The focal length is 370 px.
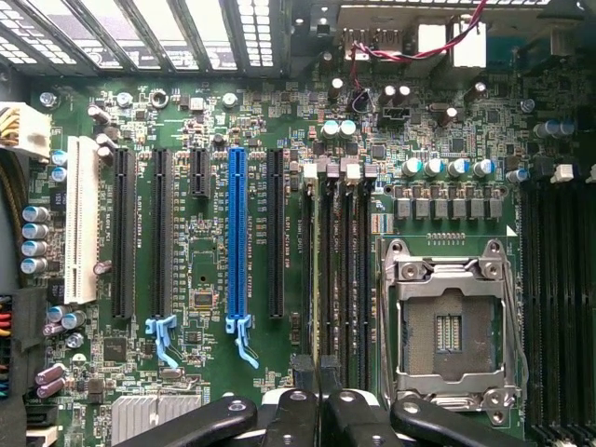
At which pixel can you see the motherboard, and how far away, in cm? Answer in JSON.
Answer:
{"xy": [200, 252], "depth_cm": 20.3}

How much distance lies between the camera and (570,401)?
0.664ft

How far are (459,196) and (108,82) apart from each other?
20.9 centimetres

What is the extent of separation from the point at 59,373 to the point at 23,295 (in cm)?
4.7

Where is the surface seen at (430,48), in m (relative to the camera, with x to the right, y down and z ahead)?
(0.067, -0.090, 0.182)

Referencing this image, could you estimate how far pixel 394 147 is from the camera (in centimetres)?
20.9

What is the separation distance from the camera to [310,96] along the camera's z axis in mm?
208

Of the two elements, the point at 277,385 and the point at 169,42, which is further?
the point at 277,385

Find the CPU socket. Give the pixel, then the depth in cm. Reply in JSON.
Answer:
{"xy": [446, 327], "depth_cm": 20.3}

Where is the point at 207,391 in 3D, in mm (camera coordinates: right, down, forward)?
(-49, 90, 199)

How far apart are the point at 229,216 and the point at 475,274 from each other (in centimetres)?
13.9

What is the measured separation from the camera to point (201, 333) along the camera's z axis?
201 millimetres

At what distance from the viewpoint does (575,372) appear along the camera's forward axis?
20.4 centimetres

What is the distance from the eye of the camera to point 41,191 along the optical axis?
200mm

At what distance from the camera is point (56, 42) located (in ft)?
0.560

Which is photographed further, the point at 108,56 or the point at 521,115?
the point at 521,115

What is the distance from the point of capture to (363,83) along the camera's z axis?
208 millimetres

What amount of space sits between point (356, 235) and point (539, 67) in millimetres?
141
